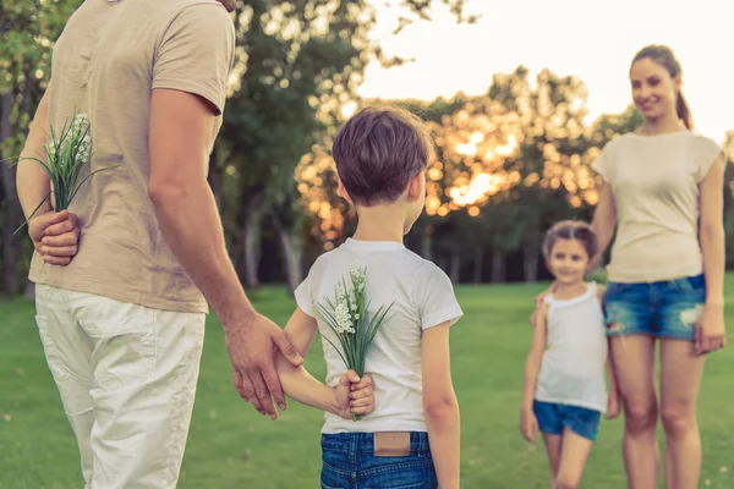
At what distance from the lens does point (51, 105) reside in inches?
122

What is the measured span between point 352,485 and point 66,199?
1186 millimetres

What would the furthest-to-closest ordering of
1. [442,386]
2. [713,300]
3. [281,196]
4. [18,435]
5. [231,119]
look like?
[281,196]
[231,119]
[18,435]
[713,300]
[442,386]

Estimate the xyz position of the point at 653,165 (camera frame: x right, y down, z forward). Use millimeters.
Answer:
(1425, -392, 5020)

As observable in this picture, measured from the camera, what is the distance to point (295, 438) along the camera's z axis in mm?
8391

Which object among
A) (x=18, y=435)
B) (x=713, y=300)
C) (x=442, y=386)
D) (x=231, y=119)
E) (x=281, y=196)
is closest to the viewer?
(x=442, y=386)

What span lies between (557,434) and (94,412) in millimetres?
2814

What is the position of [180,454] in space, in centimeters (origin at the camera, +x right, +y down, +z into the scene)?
(-54, 61, 294)

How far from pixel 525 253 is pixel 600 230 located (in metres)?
63.1

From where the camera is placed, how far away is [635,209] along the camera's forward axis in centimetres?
506

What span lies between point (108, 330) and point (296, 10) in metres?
25.0

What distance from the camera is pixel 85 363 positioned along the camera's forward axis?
2.92 m

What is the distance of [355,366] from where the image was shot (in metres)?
2.87

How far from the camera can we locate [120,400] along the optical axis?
2785mm

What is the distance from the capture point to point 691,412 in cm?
512

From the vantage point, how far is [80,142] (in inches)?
115

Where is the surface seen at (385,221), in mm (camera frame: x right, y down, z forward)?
(55, -66, 2930)

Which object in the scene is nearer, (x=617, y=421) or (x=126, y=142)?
(x=126, y=142)

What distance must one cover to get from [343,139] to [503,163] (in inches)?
2210

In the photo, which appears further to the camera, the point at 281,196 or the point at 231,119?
the point at 281,196

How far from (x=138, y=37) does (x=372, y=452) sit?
1340 mm

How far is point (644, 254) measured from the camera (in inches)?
197

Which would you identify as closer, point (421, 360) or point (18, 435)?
point (421, 360)
